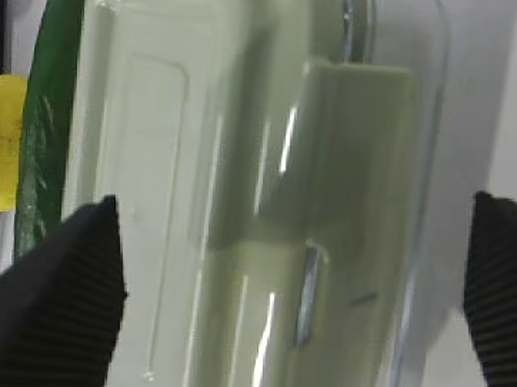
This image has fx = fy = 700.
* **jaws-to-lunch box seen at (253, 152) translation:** left by 0.7 centimeters, then up by 0.9 centimeters, then forward by 1.7 centimeters
